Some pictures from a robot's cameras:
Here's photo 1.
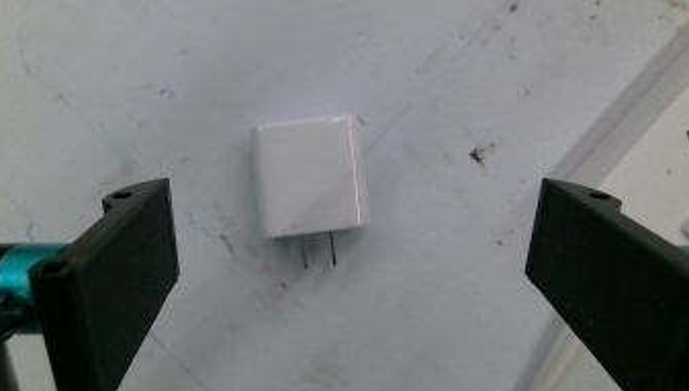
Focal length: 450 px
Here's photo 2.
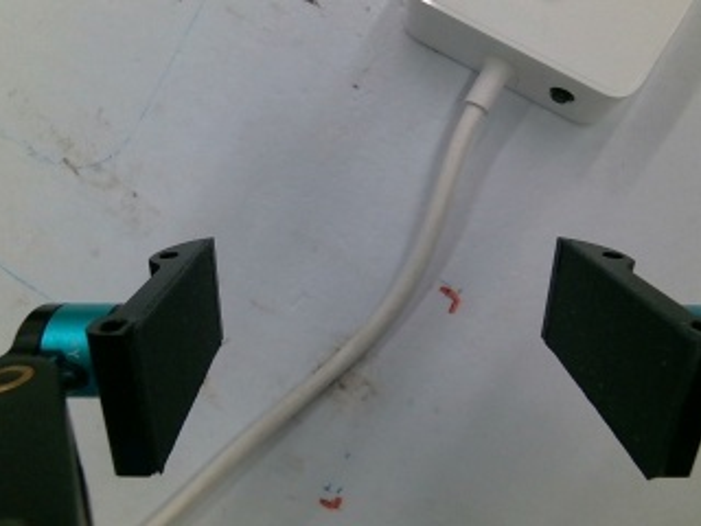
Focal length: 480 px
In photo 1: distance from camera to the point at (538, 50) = 0.224 m
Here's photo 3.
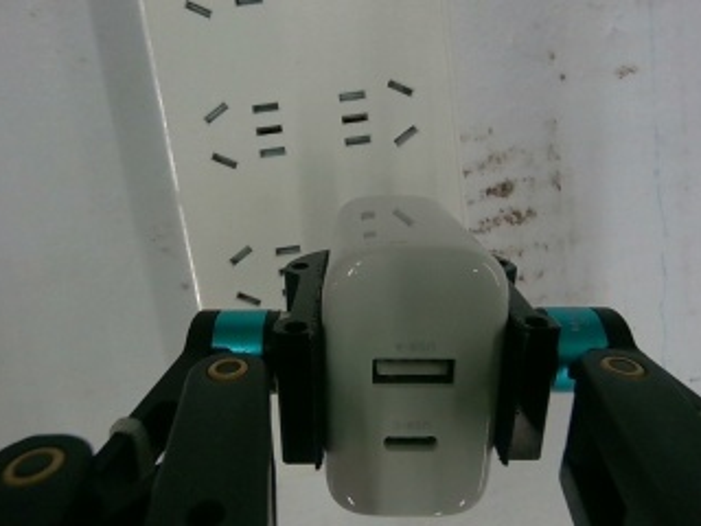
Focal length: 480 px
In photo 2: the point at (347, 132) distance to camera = 0.194 m
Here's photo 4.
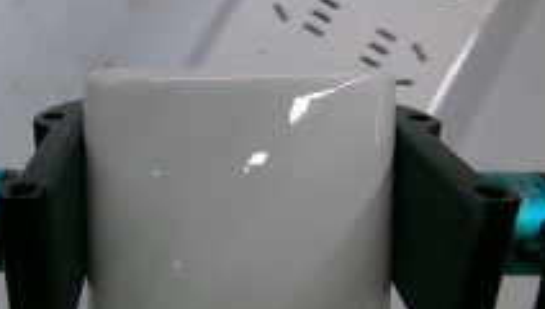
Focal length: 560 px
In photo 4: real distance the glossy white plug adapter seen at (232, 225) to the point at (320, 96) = 0.021 m
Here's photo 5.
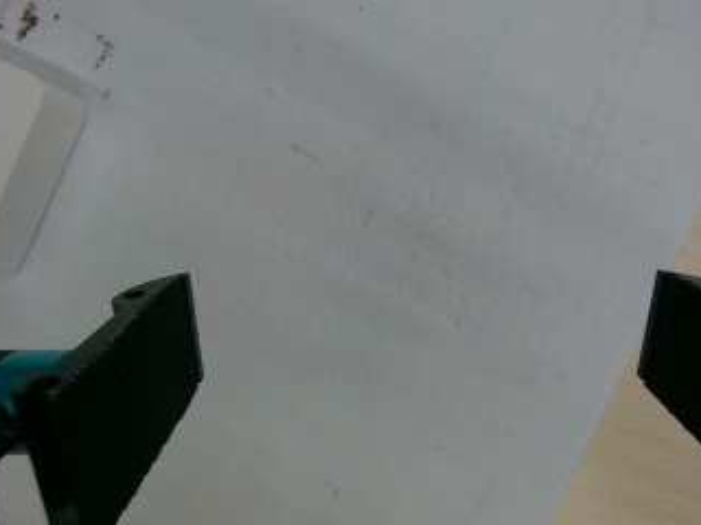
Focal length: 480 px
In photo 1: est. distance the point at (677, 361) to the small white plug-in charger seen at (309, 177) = 0.137 m
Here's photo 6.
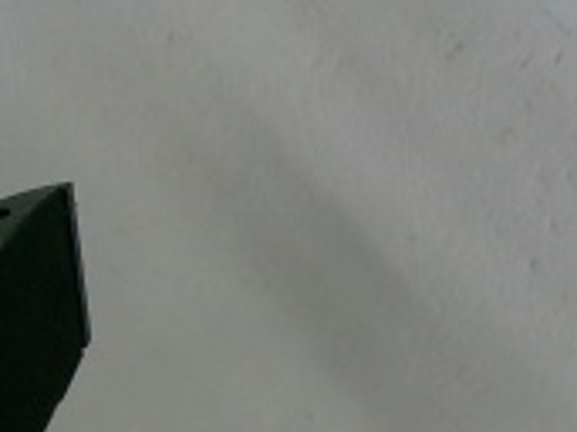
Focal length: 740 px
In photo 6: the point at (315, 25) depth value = 0.204 m
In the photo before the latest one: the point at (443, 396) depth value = 0.224 m
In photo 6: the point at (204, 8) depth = 0.202 m
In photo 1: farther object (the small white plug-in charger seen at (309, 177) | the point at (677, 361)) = The small white plug-in charger seen at (309, 177)
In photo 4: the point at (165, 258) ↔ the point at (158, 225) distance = 0.005 m
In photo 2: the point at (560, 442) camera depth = 0.184 m
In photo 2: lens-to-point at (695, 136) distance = 0.180 m
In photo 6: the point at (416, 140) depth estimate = 0.206 m
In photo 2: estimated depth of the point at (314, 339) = 0.195 m
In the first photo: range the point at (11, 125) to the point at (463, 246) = 0.225 m
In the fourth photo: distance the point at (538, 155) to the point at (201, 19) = 0.157 m
